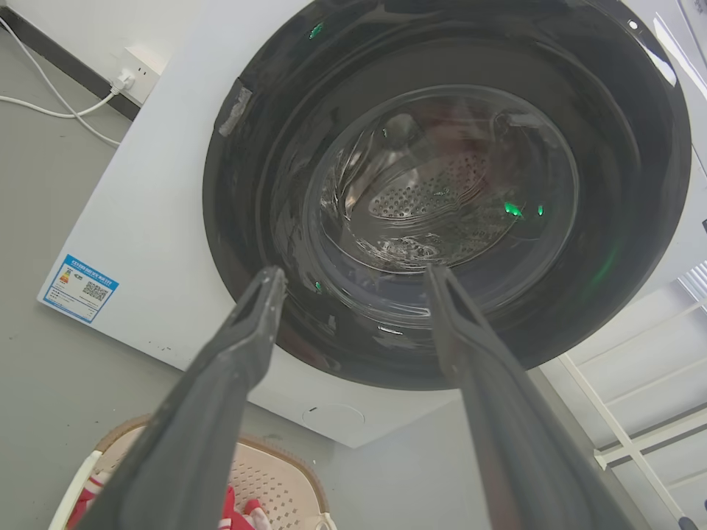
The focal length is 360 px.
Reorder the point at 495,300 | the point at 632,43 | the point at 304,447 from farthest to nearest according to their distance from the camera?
the point at 304,447, the point at 495,300, the point at 632,43

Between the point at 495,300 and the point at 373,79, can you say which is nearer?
the point at 373,79

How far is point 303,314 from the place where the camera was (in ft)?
1.529

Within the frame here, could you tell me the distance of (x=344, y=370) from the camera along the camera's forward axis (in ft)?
1.679

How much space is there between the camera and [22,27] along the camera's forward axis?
84.8cm

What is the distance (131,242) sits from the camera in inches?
17.72

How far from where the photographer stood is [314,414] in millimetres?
660

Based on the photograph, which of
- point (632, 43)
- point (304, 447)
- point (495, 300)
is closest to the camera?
point (632, 43)

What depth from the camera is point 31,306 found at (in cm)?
53.3

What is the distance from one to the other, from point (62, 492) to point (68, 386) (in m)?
0.137

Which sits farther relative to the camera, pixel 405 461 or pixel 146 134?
pixel 405 461

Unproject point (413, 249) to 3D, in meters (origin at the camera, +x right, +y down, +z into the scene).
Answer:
(0.084, -0.022, 0.500)

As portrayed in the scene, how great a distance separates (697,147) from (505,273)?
252 mm

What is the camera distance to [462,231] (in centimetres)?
47.5

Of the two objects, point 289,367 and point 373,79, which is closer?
point 373,79

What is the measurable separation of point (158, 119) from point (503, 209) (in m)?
0.396

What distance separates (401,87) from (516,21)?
0.346ft

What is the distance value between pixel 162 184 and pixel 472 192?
0.359m

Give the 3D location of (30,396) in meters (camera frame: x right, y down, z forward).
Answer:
(-0.421, 0.172, 0.467)

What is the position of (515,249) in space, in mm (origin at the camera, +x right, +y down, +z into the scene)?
(209, -21, 460)

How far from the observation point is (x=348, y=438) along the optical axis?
0.706m

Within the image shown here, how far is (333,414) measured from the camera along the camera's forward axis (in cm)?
65.6

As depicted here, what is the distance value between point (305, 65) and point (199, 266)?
28.4 cm
